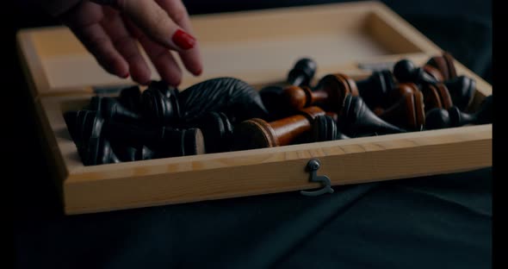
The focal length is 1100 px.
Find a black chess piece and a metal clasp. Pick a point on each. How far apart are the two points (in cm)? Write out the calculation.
Black chess piece: pixel (158, 139), depth: about 70.9 cm
Metal clasp: pixel (317, 178), depth: about 69.6 cm
Gap across the image: about 10.4 cm
Depth gap = 70.9 - 69.6 = 1.3 cm
Total distance = sqrt(gap across the image^2 + depth gap^2) = sqrt(10.4^2 + 1.3^2) = 10.5 cm
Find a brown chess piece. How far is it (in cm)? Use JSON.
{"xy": [274, 130], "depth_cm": 71.1}
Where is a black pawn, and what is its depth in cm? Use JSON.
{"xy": [362, 120], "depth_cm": 73.8}
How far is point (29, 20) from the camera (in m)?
1.077
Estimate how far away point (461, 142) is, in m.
0.710
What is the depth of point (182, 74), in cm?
84.0
